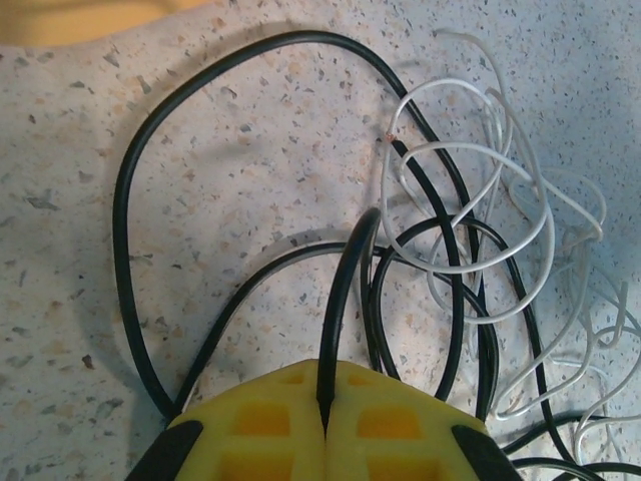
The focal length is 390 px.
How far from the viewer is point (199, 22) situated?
0.344 feet

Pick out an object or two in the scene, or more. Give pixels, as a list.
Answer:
- black cable (340,292)

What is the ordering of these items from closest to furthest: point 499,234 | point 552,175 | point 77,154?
1. point 77,154
2. point 499,234
3. point 552,175

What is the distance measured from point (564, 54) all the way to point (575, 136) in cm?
4.0

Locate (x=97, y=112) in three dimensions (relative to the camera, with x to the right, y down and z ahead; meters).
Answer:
(-0.053, -0.030, 0.092)

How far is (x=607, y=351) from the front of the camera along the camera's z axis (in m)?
0.196

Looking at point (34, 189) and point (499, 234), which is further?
point (499, 234)

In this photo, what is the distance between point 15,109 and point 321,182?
0.077 meters

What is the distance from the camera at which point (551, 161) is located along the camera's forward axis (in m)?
0.179

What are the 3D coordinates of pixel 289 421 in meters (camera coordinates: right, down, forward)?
(-0.005, 0.031, 0.066)

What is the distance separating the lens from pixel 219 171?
4.17 inches

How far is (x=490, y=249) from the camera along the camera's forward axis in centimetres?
15.6

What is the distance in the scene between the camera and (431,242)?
0.141m

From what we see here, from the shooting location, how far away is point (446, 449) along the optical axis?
0.057 m

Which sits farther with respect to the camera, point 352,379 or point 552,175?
point 552,175

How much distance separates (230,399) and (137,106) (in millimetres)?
74

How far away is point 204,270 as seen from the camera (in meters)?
0.103
